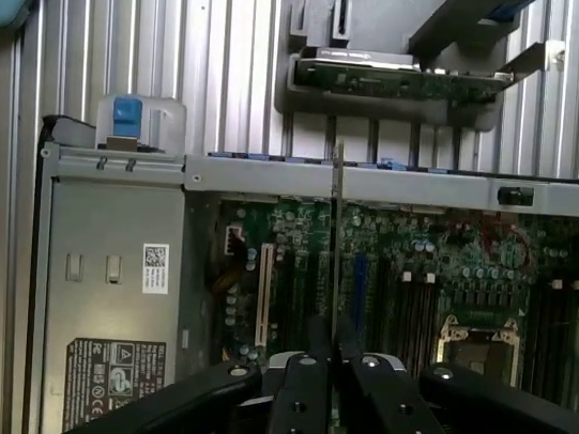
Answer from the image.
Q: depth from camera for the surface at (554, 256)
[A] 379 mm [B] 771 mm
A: A
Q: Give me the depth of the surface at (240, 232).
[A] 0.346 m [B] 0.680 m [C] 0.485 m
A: A
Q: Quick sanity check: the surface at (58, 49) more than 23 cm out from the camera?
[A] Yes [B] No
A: A
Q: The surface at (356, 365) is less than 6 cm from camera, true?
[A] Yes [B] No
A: B
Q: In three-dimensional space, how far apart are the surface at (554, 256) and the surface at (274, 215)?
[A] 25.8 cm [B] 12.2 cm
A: A
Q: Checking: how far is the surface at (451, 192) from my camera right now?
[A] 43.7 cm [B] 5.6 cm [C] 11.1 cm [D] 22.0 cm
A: D
